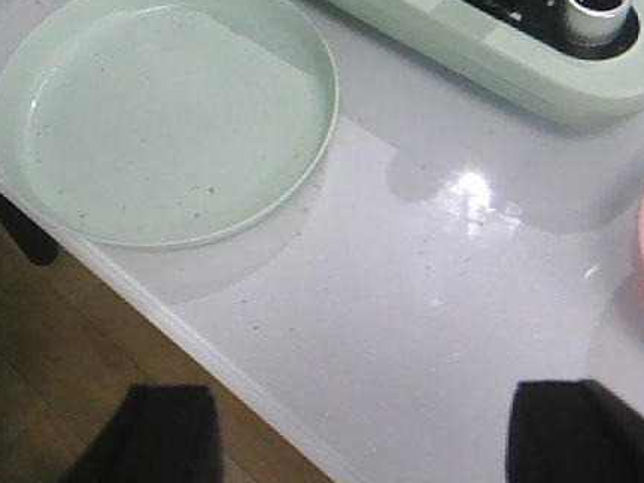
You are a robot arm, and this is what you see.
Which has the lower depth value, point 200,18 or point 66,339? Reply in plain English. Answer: Point 200,18 is nearer the lens.
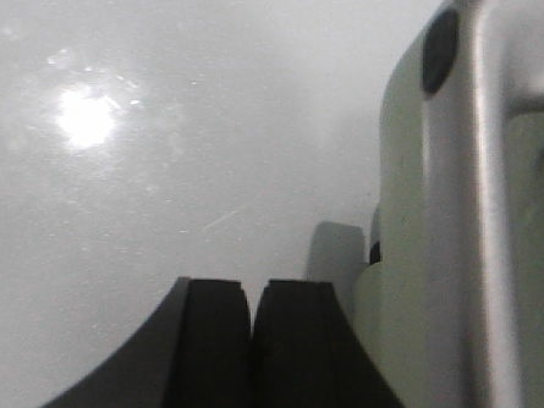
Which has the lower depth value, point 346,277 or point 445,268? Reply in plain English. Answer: Point 445,268 is nearer the lens.
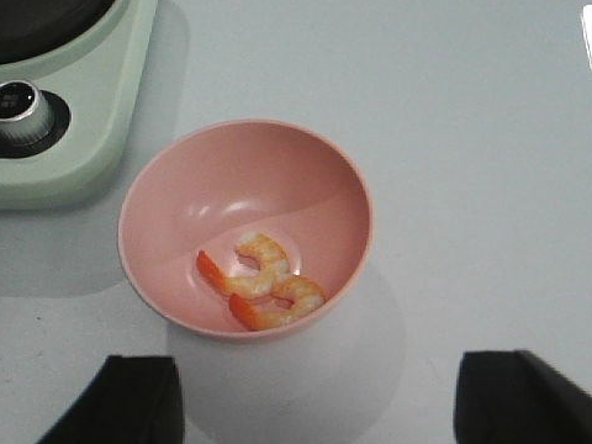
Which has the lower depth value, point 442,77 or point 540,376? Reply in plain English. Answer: Point 540,376 is nearer the lens.
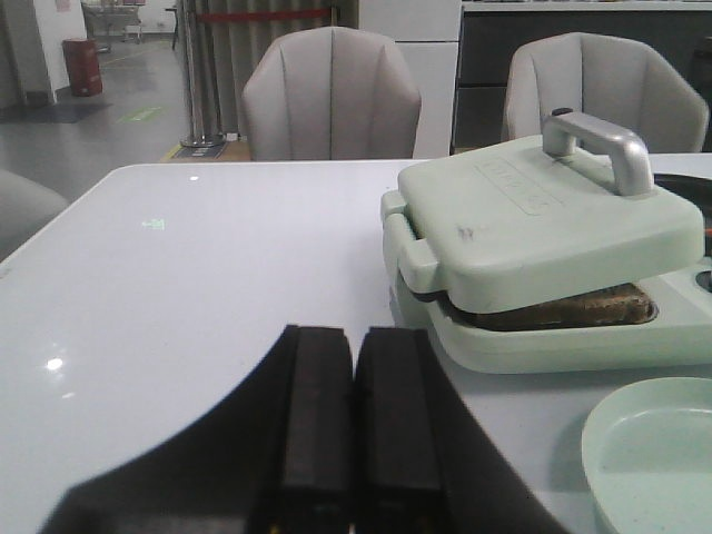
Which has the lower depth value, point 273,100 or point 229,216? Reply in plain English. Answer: Point 229,216 is nearer the lens.
